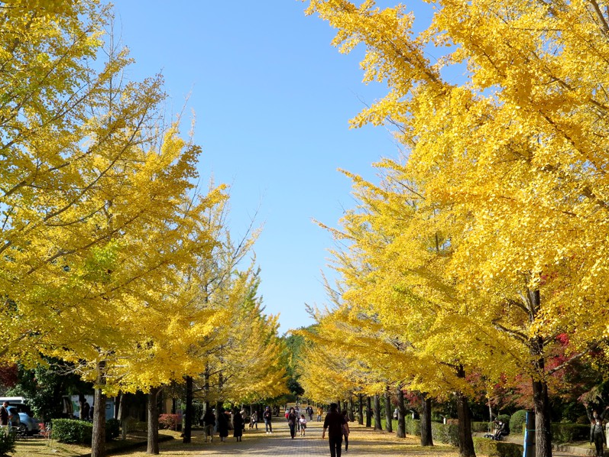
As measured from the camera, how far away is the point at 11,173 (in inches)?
350

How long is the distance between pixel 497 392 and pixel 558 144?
68.0ft

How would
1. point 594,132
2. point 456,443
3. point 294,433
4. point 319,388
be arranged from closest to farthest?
point 594,132, point 456,443, point 294,433, point 319,388

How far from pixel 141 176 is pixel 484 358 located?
677 centimetres

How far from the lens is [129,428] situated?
111 ft

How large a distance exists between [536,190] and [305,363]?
44.5 meters

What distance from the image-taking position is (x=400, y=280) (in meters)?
12.5

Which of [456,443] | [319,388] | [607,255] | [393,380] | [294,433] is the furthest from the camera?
[319,388]

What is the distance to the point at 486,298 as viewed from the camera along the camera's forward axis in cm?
1107

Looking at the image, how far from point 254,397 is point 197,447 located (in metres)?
15.3

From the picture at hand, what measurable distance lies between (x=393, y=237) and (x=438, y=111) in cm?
1180

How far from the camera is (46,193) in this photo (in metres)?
9.40

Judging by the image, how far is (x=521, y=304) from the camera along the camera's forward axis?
1236 centimetres

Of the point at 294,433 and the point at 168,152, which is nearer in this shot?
the point at 168,152

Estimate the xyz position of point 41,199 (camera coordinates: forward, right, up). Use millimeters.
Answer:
(9398, -3881, 435)

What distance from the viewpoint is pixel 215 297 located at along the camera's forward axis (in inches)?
974

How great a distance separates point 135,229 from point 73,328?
5.97ft

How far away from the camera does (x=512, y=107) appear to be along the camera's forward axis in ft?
21.1

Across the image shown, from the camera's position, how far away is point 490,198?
690 centimetres

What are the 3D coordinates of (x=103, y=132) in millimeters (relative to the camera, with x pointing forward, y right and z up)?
(9992, -3136, 1496)

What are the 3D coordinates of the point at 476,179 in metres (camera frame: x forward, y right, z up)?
(7.13, 1.87, 0.54)

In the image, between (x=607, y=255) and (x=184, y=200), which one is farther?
(x=184, y=200)

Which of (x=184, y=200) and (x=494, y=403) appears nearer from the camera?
(x=184, y=200)
